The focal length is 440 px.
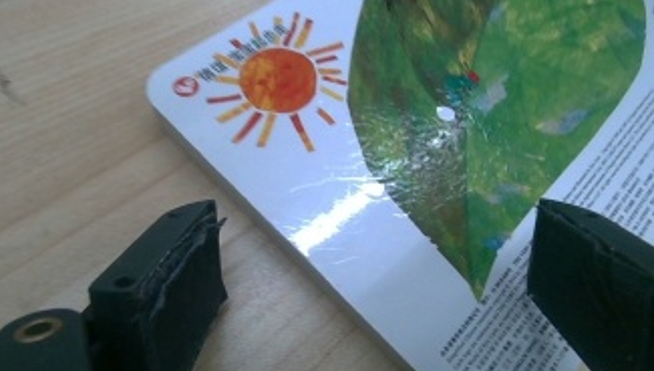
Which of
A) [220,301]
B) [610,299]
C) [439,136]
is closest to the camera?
[610,299]

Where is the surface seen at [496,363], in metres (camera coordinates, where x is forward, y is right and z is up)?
(0.098, 0.039, -0.041)

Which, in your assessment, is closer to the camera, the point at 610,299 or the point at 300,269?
the point at 610,299

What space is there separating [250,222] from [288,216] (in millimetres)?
15

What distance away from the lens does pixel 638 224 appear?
4.24 inches

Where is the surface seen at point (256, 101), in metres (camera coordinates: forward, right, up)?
(0.119, -0.019, 0.023)

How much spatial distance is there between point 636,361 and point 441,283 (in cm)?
4.5

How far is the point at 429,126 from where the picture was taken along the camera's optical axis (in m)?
0.124

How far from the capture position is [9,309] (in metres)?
0.097

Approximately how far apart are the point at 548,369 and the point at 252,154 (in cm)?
8.7

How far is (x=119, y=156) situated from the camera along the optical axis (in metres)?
0.119

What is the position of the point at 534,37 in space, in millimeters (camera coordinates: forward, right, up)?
(138, 65, 47)

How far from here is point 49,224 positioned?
108 millimetres

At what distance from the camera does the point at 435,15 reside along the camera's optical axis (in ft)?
0.468

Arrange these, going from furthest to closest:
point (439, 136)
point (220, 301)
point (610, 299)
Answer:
1. point (439, 136)
2. point (220, 301)
3. point (610, 299)

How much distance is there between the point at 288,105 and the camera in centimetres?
12.0

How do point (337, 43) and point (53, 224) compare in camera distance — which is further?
point (337, 43)

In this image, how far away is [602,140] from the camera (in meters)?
0.122

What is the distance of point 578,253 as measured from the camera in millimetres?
77

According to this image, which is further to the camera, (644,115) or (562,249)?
(644,115)

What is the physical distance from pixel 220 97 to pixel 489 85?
0.080 m

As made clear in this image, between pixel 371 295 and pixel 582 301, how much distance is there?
43 mm

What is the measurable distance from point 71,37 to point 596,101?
0.165 m
